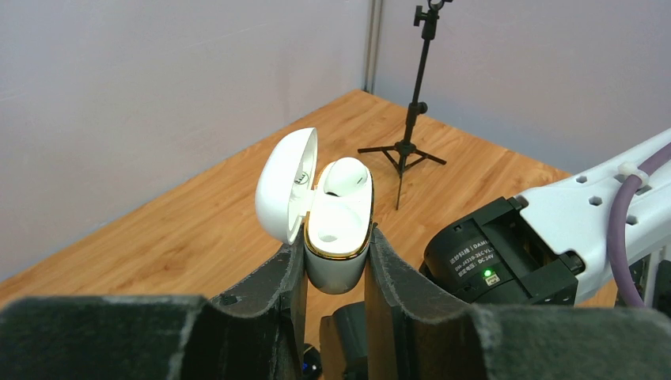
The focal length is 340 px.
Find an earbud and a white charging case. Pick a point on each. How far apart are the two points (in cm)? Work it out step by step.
Earbud: at (348, 173), depth ≈ 13.1 cm
White charging case: at (339, 215), depth ≈ 11.8 cm
Offset across the image ≈ 1.6 cm
Depth offset = 13.1 − 11.8 = 1.3 cm
Straight-line distance = √(offset across the image² + depth offset²) = √(1.6² + 1.3²) = 2.1 cm
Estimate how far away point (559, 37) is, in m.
0.665
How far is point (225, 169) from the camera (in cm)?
69.3
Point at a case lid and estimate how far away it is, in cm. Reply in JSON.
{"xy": [282, 199], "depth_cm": 10.2}
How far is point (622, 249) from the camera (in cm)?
17.3
